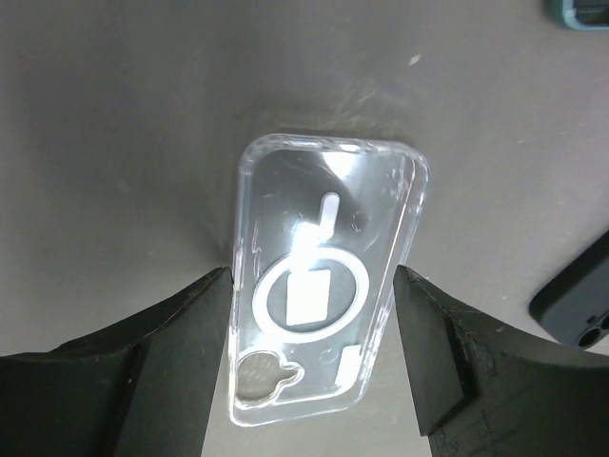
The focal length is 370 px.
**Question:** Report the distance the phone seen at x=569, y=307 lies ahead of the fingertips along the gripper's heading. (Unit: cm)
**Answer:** 2.8

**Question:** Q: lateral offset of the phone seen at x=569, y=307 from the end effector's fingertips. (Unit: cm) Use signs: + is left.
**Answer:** -15.7

